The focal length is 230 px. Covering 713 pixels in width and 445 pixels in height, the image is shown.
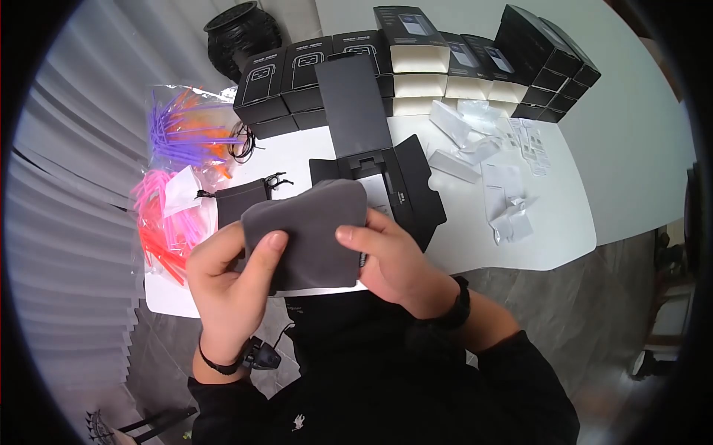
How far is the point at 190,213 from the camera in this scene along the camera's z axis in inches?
15.87

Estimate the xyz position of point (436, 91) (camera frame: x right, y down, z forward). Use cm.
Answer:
(16.3, -25.8, 38.2)

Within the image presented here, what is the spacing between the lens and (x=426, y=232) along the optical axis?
32.0cm

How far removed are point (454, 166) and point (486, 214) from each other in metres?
0.112

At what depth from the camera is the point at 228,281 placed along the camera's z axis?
14.8 cm

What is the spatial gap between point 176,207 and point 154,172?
16.5cm

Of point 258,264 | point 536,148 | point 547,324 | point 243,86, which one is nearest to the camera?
point 258,264

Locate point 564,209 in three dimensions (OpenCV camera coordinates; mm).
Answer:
(482, -25, 356)

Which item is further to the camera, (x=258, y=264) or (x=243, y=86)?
(x=243, y=86)

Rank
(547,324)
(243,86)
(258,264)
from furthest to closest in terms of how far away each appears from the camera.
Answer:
(547,324) → (243,86) → (258,264)

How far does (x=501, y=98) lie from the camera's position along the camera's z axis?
0.367m

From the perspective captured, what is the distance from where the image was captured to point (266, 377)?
0.944 m

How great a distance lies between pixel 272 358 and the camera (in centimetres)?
22.0

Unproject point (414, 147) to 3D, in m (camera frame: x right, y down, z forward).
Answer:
(0.092, -0.112, 0.328)

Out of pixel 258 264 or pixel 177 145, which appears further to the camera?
pixel 177 145

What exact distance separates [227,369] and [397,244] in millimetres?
242

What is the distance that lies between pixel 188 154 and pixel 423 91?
50.9cm

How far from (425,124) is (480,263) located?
301mm

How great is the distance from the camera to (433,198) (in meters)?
0.307

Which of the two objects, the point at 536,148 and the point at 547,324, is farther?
the point at 547,324

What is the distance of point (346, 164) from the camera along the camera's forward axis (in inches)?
14.46

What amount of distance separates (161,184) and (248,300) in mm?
496

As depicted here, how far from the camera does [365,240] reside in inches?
8.10
